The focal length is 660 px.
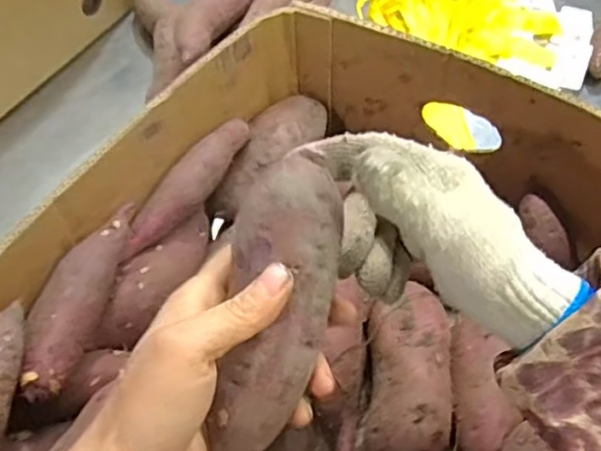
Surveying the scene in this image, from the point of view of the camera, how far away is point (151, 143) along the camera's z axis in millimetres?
500

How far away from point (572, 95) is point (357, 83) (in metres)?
0.35

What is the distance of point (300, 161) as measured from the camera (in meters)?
0.30

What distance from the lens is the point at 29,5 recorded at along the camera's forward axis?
75.8 cm

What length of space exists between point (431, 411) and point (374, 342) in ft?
0.27

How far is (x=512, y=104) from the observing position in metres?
0.53

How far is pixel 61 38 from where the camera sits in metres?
0.82

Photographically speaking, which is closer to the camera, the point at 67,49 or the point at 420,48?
the point at 420,48

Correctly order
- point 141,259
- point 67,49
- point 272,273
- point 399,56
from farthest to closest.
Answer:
point 67,49, point 399,56, point 141,259, point 272,273

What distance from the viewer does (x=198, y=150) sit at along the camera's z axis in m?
0.52

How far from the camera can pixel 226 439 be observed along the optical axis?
0.29 m

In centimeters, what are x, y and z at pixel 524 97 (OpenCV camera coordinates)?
(18.1, -10.2, 51.3)

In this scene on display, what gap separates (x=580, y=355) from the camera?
0.28m

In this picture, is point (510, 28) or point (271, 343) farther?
point (510, 28)

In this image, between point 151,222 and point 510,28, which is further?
point 510,28

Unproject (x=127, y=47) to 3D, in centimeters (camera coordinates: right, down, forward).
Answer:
(-20.3, -21.4, 86.7)

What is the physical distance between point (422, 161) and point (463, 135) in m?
0.45

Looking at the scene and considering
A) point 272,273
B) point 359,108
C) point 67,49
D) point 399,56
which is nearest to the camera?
point 272,273

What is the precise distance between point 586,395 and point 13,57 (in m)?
0.70

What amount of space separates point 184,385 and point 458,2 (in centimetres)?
76.6

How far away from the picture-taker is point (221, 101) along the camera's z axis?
0.56 meters

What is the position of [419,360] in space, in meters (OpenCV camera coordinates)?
(0.099, 0.111, 0.522)

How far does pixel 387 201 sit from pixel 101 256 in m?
0.24
